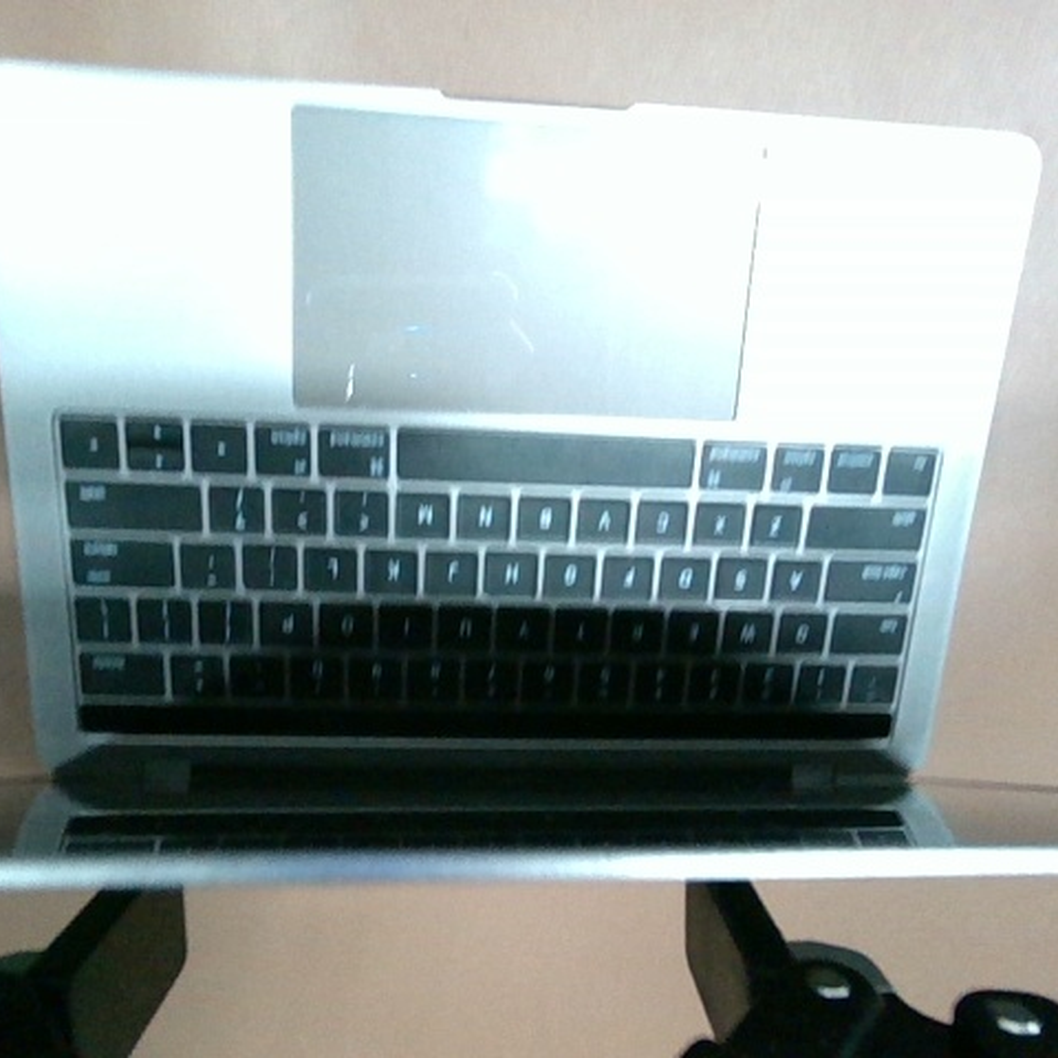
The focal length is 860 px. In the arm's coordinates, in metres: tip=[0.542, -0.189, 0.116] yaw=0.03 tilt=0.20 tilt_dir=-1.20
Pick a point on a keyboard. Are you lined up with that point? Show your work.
Keyboard: pixel (281, 574)
Going straight down, the gripper lands at: (435, 635)
Error right in the picture ≈ -0.047 m
Error up in the picture ≈ 0.022 m
Picture right, in the arm's axes = (cos(yaw), sin(yaw)) = (cos(0.03), sin(0.03)) = (1.000, 0.030)
Picture up, in the arm's axes = (-sin(yaw), cos(yaw)) = (-0.030, 1.000)
Move = error right * picture right + error up * picture up = -0.047 * (1.000, 0.030) + 0.022 * (-0.030, 1.000) = (-0.048, 0.021) m
Target = tip + move = (0.542, -0.189) + (-0.048, 0.021) = (0.494, -0.168) m
Distance to move = sqrt((-0.048)^2 + 0.021^2) = 0.052 m
Lined up (within 0.02 m)? 0.052 >= 0.02, so no
